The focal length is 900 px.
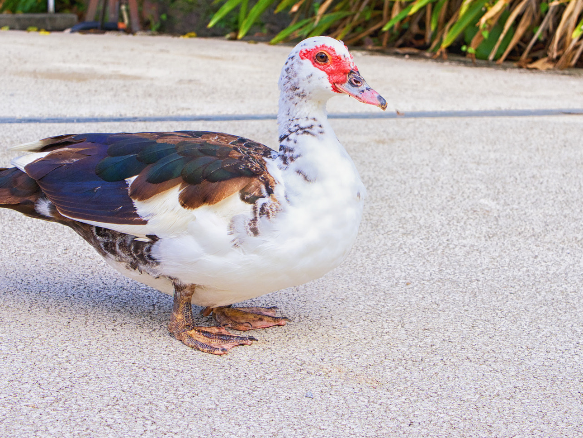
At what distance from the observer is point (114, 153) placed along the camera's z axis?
2.18 m

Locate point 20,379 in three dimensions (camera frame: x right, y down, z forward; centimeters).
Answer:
(-57, 33, 193)

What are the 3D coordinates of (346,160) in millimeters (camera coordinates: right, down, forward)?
(127, -136, 2082)

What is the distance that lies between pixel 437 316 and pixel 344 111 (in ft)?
9.18

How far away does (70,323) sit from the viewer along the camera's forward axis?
2.25 m

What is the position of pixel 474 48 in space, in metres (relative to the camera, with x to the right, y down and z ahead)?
(1.43, -1.34, 6.96)

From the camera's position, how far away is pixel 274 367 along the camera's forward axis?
2.05m

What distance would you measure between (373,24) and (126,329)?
6.21m

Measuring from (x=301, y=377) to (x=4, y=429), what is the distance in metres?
0.62

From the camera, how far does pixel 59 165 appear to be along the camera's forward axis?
219 centimetres

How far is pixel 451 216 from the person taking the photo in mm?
3207

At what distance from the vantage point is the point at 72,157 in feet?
7.27

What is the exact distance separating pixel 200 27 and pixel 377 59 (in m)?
3.43

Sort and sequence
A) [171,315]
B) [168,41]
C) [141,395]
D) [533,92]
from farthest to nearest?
[168,41], [533,92], [171,315], [141,395]

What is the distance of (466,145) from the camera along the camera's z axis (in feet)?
14.0

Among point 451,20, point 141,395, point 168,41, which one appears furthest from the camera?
point 168,41

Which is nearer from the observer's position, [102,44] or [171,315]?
[171,315]

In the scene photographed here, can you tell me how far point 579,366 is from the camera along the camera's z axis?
2059 mm

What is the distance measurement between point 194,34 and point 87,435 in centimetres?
849

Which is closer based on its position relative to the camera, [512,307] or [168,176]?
[168,176]

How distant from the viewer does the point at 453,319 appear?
2.32 meters

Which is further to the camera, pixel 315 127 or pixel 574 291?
pixel 574 291

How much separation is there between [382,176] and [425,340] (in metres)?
1.59
